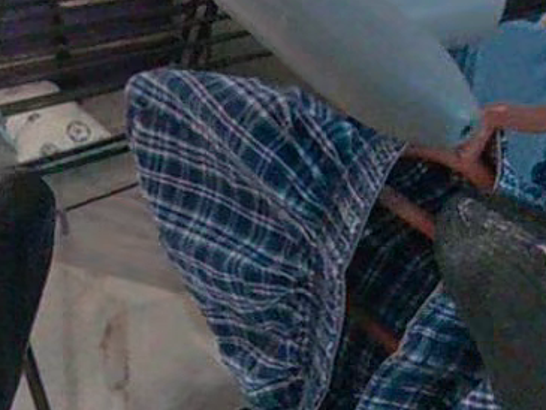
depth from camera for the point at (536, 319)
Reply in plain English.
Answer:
The point at (536, 319) sits 7.9 centimeters from the camera.
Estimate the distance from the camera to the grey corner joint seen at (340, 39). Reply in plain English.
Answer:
The grey corner joint seen at (340, 39) is at a depth of 11.8 centimeters.
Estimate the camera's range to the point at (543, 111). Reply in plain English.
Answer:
Judging by eye, the point at (543, 111) is 19.0 centimeters from the camera.
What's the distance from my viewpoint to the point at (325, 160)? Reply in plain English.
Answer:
In this image, the depth of the point at (325, 160) is roughly 26.9 centimeters.
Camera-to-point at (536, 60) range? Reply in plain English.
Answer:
From the viewpoint of this photo, the point at (536, 60) is 34.8 centimeters away.
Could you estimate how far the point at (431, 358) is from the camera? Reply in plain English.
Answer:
Seen from the camera, the point at (431, 358) lies at a depth of 24.4 centimeters.
